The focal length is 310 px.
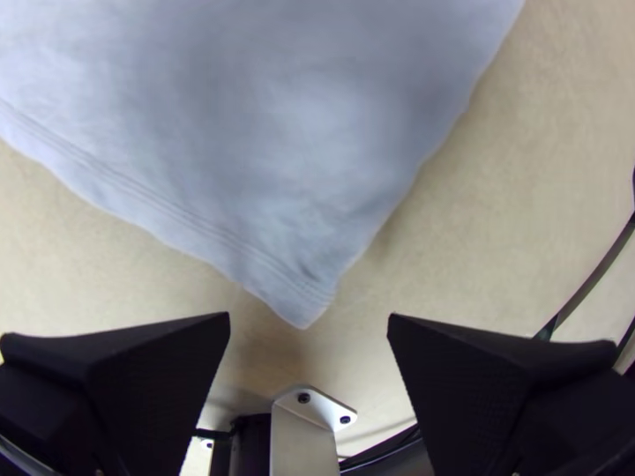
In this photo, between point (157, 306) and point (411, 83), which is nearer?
point (411, 83)

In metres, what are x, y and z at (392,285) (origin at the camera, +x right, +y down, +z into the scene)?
(0.035, 0.022, 0.140)

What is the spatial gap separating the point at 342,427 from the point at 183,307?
0.456ft

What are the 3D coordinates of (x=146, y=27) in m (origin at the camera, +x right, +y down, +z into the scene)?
(-0.065, -0.082, 0.082)

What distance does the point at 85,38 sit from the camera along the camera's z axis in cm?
7.8

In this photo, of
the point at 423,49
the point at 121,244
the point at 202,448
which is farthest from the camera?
the point at 202,448

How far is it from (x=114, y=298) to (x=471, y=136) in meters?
0.186

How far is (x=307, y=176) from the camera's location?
11.5 centimetres

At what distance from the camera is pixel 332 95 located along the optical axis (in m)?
0.103

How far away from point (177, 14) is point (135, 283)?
121 millimetres

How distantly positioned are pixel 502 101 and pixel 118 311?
0.213m

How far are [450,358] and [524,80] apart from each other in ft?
0.411

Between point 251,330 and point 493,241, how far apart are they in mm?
129

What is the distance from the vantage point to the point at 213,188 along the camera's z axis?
113 millimetres

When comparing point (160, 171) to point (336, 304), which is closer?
point (160, 171)

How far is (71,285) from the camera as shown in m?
0.124

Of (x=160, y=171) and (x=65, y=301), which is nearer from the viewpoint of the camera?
(x=160, y=171)

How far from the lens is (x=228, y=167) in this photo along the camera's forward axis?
4.35 inches

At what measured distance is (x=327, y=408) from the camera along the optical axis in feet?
0.564

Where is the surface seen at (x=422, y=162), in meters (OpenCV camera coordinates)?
(0.043, -0.031, 0.117)

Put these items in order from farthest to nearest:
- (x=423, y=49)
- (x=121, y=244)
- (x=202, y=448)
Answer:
(x=202, y=448) → (x=121, y=244) → (x=423, y=49)

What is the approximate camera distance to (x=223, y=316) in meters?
0.101

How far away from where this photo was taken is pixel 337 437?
193 mm
